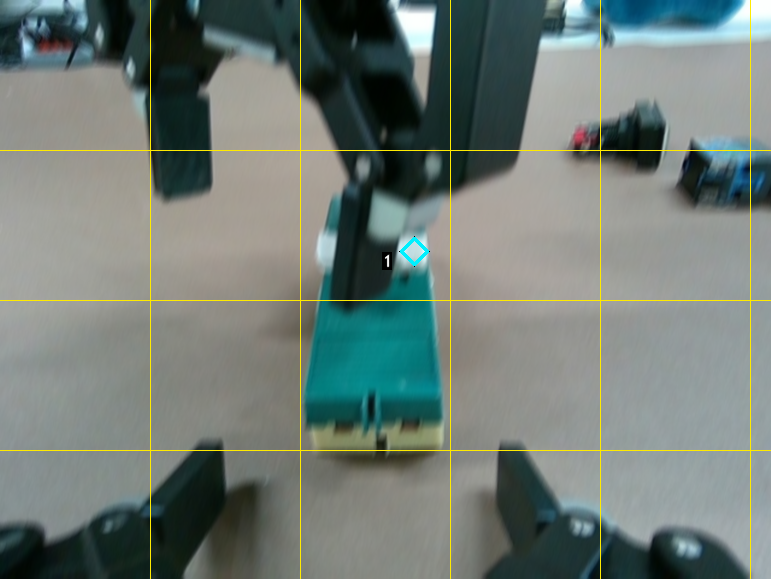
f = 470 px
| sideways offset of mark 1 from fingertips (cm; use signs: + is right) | 2.0 |
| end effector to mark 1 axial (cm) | 1.7 |
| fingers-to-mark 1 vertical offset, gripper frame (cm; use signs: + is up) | 7.7 |
